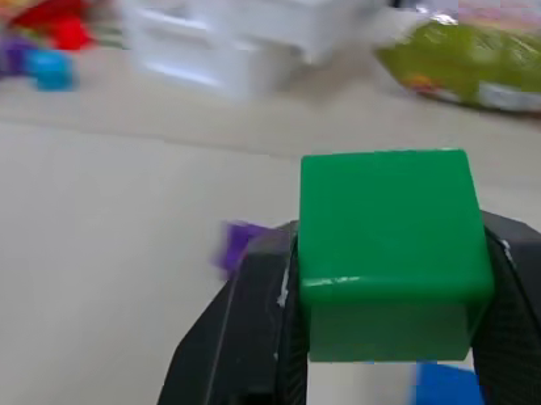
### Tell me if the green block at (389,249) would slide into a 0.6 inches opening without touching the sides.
no

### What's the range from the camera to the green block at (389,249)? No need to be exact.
3 inches

